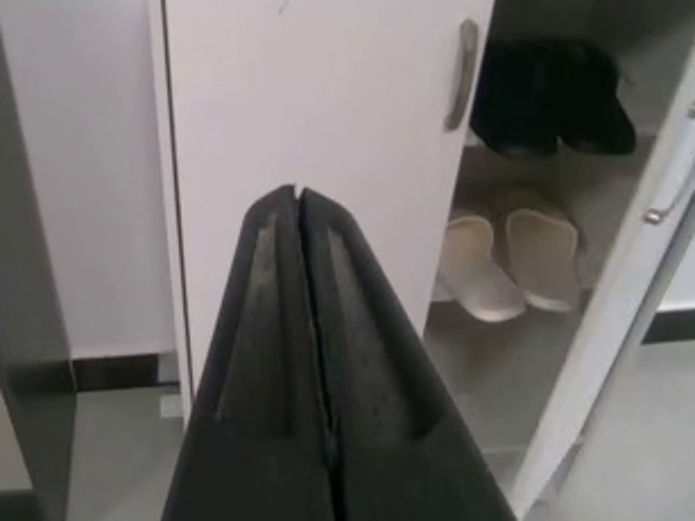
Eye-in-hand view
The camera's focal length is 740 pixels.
Check the photo: how much farther is the spot at pixel (616, 420) than the cabinet at pixel (331, 78)? by 23.6 in
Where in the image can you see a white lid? I'd need a view that shows the white lid, and this one doesn't.
